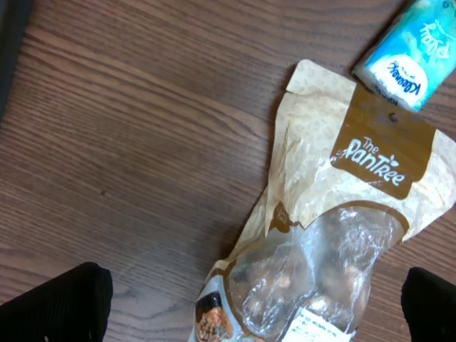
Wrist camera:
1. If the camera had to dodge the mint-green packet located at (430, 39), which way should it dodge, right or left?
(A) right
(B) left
(B) left
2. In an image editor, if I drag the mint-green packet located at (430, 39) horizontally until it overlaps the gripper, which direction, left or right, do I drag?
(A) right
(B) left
(B) left
